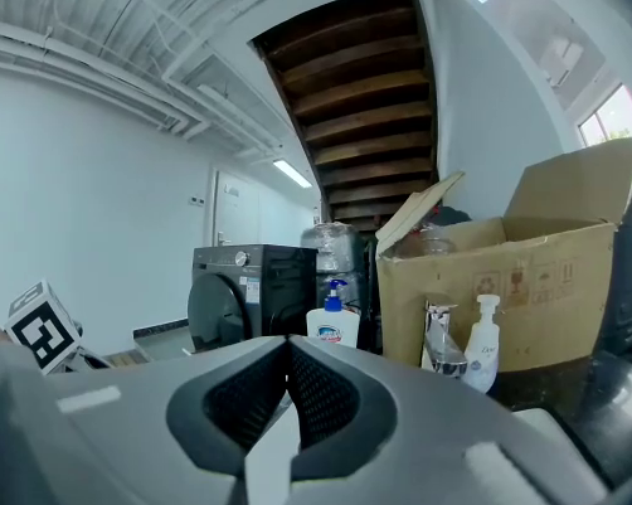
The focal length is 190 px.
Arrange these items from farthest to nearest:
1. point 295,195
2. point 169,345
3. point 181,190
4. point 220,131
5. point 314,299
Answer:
point 295,195
point 220,131
point 181,190
point 169,345
point 314,299

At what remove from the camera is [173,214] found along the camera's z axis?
1688 millimetres

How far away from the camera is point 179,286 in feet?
5.702

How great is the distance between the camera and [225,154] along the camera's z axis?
234.3 cm

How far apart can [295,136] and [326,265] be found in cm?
181.4

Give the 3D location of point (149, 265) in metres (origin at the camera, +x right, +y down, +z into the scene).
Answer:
(-1.618, 0.135, 1.445)

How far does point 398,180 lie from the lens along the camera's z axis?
195.7cm

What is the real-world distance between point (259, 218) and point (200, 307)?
2.374m

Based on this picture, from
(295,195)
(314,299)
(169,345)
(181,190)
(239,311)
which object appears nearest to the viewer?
(239,311)

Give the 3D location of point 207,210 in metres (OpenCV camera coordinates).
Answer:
(-1.352, -0.522, 2.105)

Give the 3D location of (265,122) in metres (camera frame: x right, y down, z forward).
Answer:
(-0.619, -1.675, 2.095)

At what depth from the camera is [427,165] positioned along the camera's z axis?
5.452 feet

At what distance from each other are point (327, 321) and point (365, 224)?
2.199 metres

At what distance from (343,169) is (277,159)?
1.154 meters

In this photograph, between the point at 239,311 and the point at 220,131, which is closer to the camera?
the point at 239,311

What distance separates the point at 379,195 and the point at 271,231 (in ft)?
6.494

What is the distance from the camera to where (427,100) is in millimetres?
1238

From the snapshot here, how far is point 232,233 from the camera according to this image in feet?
8.139

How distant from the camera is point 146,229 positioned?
1.423 meters

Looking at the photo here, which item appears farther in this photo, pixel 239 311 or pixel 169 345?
pixel 169 345

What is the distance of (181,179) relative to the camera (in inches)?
69.25

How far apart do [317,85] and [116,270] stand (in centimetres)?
238.3

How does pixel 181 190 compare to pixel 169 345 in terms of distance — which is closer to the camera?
pixel 169 345
